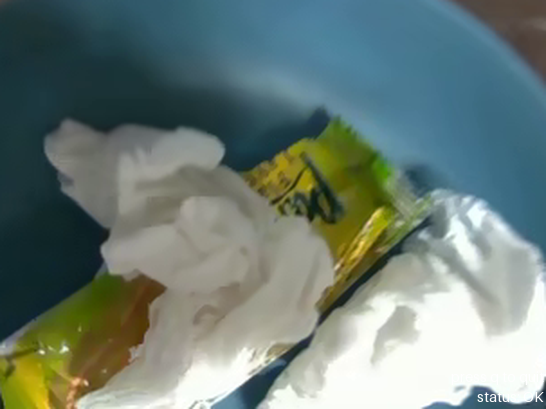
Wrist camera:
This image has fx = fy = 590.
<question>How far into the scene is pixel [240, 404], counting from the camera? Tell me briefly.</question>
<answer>From the lens, pixel [240, 404] is about 17.6 centimeters away.</answer>
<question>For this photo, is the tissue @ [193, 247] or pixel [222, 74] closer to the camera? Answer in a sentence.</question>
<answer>Comparing the tissue @ [193, 247] with pixel [222, 74], the nearer to the camera is the tissue @ [193, 247].</answer>
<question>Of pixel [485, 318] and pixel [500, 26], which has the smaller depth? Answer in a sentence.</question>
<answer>Of the two, pixel [485, 318] and pixel [500, 26], the one nearest the camera is pixel [485, 318].</answer>
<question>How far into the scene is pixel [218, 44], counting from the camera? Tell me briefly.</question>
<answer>Pixel [218, 44] sits 17.5 centimeters from the camera.</answer>
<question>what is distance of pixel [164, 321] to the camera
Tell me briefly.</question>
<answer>The camera depth at pixel [164, 321] is 14.0 centimeters.</answer>
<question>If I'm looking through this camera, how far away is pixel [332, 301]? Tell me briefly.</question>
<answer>The z-distance from the camera to pixel [332, 301] is 15.5 centimeters.</answer>
